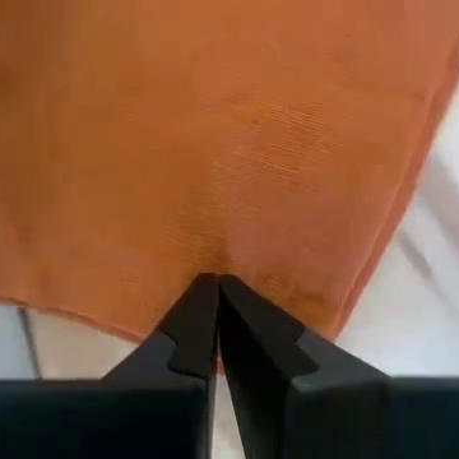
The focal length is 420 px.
1. How far left/right must the TCP travel to sit in line with the cloth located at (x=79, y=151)? [cm]
left by 3.7 cm
2. What's the approach-axis offset to the cloth from the fingertips? [cm]
about 1.8 cm
3. Tell me whether the hand should shift up or down, as the wrist camera sees it, to point at the cloth.
up
